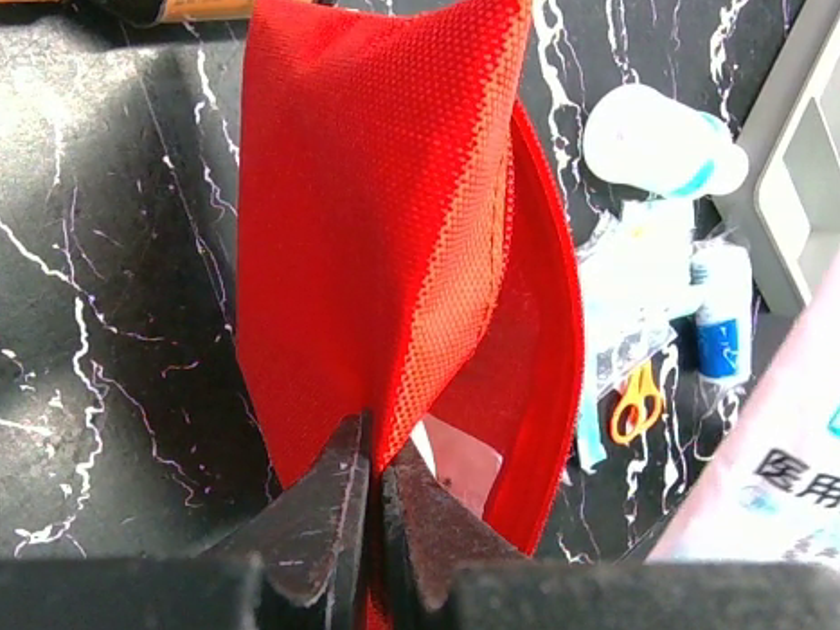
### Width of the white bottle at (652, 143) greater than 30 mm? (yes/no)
yes

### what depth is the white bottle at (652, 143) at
About 322 mm.

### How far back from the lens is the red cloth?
It's 107 mm away.

